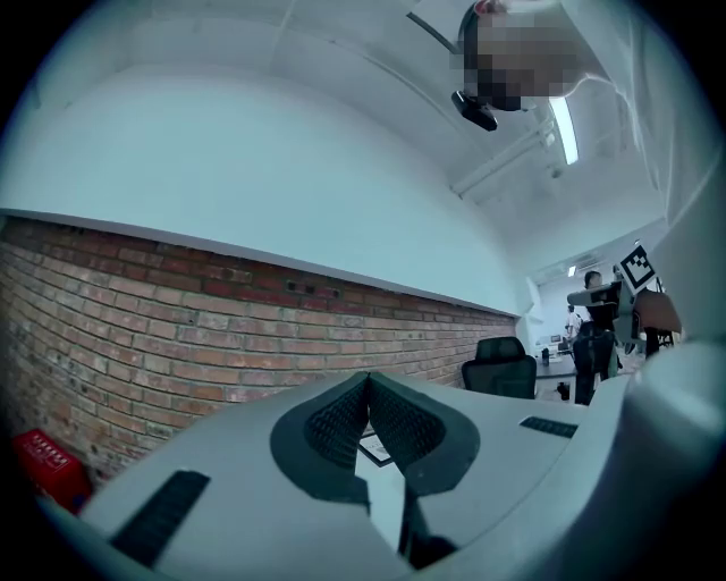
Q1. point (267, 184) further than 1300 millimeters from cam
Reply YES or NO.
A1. NO

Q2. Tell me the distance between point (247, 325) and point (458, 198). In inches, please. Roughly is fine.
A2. ~89 inches

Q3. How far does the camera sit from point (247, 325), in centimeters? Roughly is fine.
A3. ~53 centimeters

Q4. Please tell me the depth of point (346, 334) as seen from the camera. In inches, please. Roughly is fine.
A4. ~28 inches

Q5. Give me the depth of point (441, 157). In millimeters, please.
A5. ~1611 millimeters

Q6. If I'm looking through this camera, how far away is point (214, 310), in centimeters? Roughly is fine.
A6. ~47 centimeters

